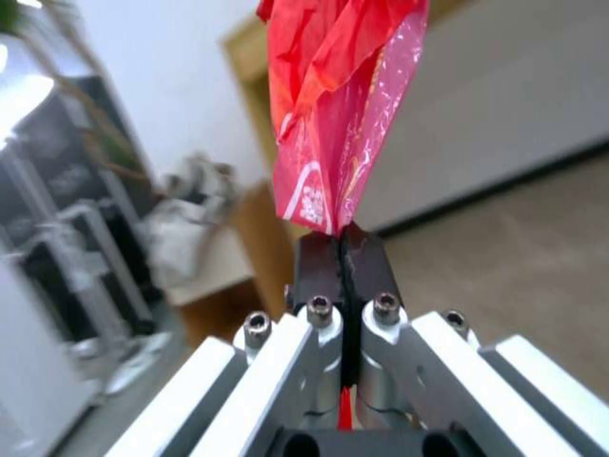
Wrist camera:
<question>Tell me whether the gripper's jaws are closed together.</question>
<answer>Yes, the gripper's jaws are closed together.</answer>
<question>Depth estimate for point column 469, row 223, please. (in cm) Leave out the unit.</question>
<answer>109.4</answer>
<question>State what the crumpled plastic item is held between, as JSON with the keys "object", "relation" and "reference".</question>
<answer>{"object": "crumpled plastic item", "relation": "held between", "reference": "dark gripper fingertips"}</answer>
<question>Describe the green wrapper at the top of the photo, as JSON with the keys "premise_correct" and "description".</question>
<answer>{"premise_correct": false, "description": "The wrapper is red and pink, not green, and it is crumpled, shiny plastic."}</answer>
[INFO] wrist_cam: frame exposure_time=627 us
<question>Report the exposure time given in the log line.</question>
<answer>627 us</answer>
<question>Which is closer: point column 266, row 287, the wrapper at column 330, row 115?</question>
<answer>wrapper at column 330, row 115</answer>
